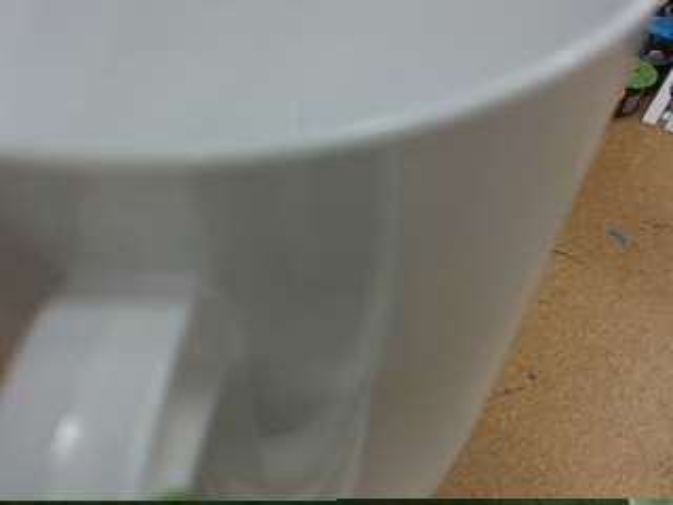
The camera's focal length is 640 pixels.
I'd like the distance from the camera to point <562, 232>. 51.4 cm.
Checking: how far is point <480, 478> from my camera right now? 37.7 cm.
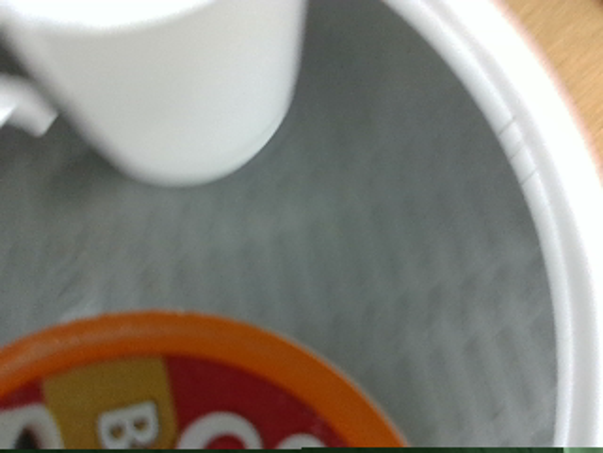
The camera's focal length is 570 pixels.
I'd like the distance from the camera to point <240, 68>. 12.7 cm.
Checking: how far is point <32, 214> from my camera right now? 17.0 cm.
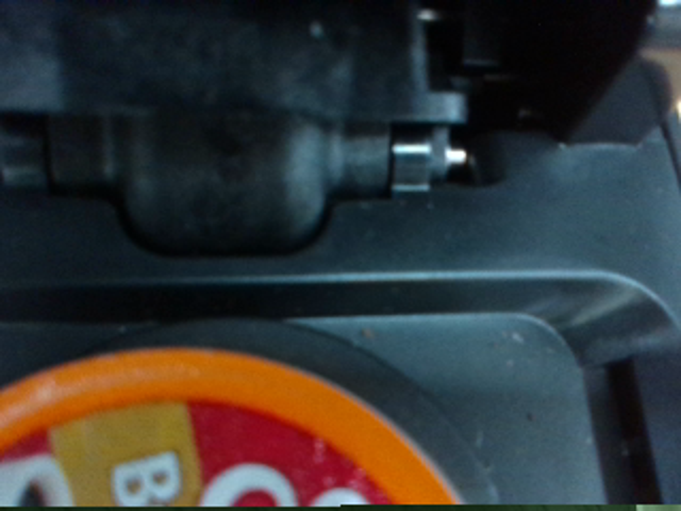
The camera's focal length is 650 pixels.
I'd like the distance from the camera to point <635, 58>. 6.8 cm.
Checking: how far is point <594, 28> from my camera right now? 7.3 cm.
